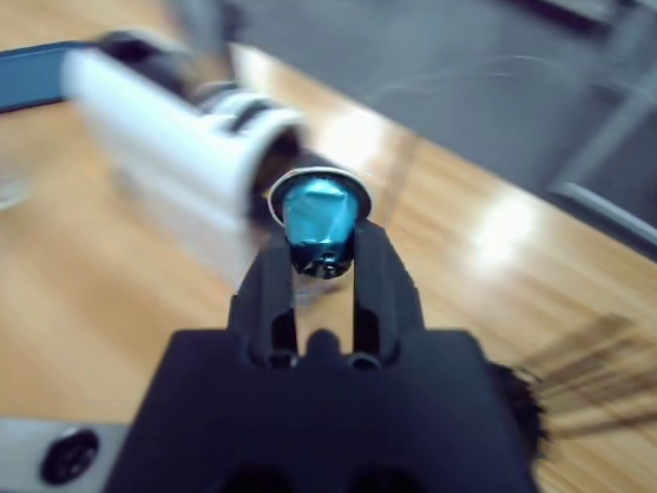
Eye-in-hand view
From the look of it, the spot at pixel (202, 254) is 16.7 inches from the camera.
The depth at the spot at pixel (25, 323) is 14.7 inches.
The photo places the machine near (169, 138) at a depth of 11.0 inches.
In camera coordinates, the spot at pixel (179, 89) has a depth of 10.8 inches.
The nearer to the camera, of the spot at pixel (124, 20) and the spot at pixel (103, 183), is the spot at pixel (103, 183).
